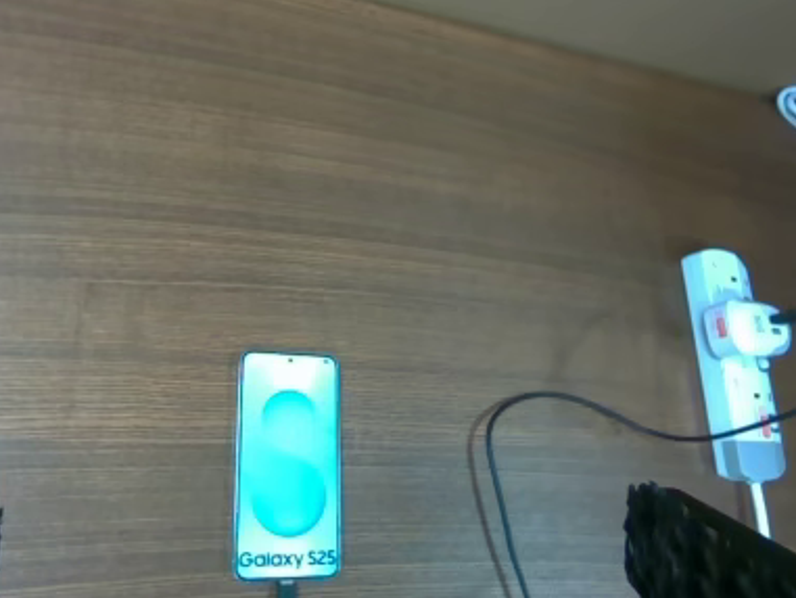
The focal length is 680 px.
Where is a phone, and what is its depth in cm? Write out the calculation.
Location: (289, 419)
Edge pixels: (287, 354), (287, 578)
Apparent size = 578 - 354 = 224 px
Actual size ≈ 14.4 cm
Distance = focal length × actual size / apparent size = 680 × 14.4 / 224 = 43.7 cm
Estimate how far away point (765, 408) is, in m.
0.59
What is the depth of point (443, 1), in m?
0.62
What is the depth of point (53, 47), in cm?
49.2
